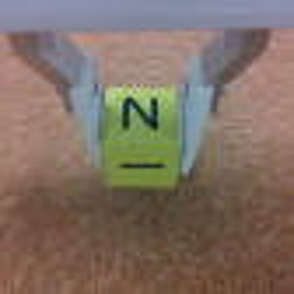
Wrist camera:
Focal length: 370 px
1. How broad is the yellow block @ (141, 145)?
3.3 cm
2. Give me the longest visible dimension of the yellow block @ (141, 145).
4.8 cm
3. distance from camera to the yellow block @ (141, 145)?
16.7 cm
